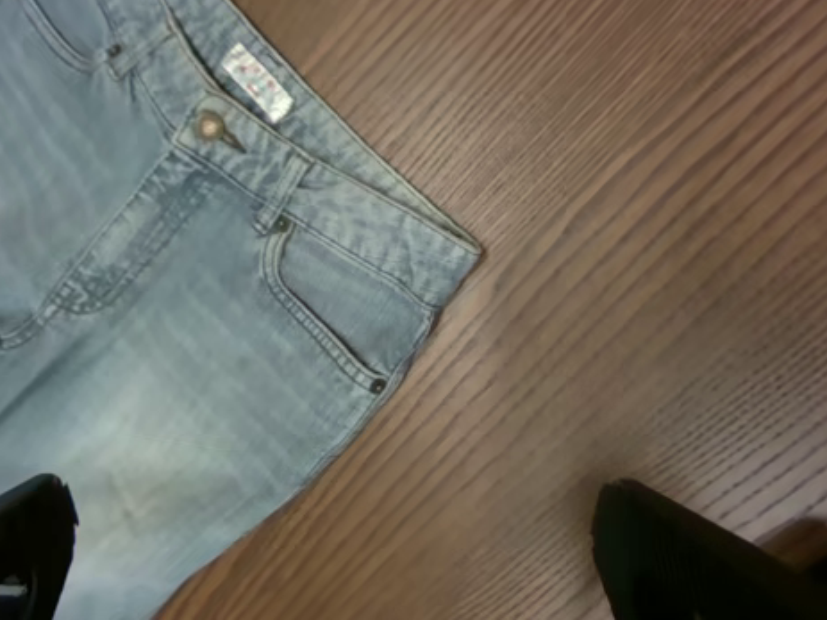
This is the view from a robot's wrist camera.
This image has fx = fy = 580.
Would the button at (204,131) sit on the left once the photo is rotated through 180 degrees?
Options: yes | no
no
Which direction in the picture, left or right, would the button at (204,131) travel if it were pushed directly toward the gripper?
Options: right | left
right
